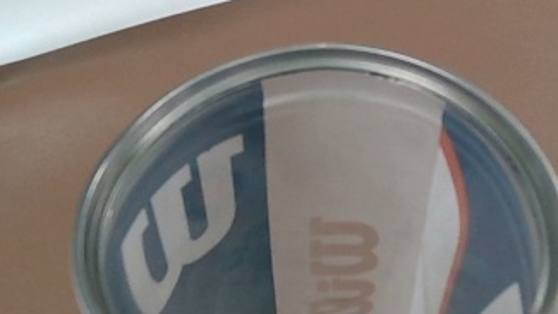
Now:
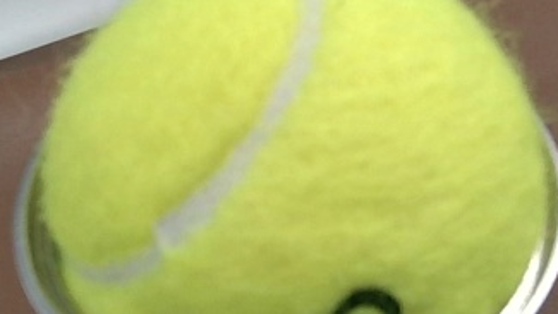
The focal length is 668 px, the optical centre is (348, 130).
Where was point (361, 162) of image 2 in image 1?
moved
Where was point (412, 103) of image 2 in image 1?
moved
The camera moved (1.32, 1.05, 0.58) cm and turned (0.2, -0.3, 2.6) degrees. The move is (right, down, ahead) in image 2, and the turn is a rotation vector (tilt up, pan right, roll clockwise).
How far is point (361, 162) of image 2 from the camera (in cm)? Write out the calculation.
Match in image 1: it moved, so can't triangulate
Depth by eye ≈ 8.0 cm
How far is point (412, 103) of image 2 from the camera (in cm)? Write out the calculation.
Match in image 1: it moved, so can't triangulate
Depth by eye ≈ 8.3 cm
